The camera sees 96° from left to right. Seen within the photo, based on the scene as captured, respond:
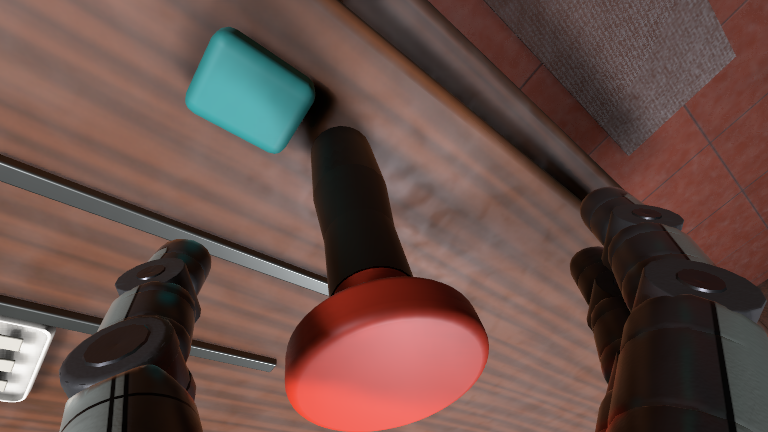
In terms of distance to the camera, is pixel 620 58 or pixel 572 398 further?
pixel 620 58

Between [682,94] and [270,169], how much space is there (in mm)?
1621

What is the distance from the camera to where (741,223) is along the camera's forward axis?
181.8cm

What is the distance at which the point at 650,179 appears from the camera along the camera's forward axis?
1513mm

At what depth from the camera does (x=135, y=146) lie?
224mm

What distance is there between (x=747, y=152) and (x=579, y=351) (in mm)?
1749

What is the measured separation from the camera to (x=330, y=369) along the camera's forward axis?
0.336 feet

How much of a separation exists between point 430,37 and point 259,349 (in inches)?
12.99

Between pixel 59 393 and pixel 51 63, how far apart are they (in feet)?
1.050

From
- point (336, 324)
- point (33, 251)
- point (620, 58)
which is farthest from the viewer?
point (620, 58)

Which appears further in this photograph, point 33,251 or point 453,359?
point 33,251

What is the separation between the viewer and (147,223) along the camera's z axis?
247 mm

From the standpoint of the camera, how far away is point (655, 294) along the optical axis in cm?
6.6

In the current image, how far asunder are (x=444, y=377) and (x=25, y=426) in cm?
47.6

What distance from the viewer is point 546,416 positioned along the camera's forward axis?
1.952 feet

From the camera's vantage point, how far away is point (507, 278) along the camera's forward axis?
370 mm

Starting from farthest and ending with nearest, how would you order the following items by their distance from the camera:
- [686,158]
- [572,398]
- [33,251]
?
[686,158] → [572,398] → [33,251]

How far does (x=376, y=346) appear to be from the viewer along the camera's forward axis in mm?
100

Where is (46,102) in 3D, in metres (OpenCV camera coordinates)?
(-0.194, -0.065, 0.201)

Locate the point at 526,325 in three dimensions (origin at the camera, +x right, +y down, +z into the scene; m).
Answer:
(0.174, 0.134, 0.427)

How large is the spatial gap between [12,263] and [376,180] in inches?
10.88

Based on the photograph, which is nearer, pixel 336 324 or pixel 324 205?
pixel 336 324

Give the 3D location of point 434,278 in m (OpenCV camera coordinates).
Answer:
(0.050, 0.062, 0.348)
